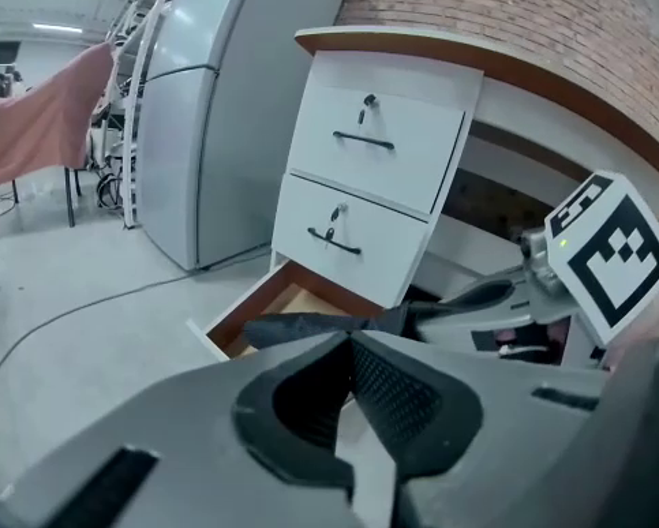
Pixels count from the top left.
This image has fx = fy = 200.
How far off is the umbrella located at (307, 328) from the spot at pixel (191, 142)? Approx. 58.0 cm
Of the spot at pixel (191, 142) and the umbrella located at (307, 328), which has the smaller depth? The umbrella located at (307, 328)
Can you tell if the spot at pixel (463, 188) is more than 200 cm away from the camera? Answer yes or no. No
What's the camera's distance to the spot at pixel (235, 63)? Approx. 40.7 cm
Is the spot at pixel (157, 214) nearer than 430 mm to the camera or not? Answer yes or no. No
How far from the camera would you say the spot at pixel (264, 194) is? Approx. 83.7 cm
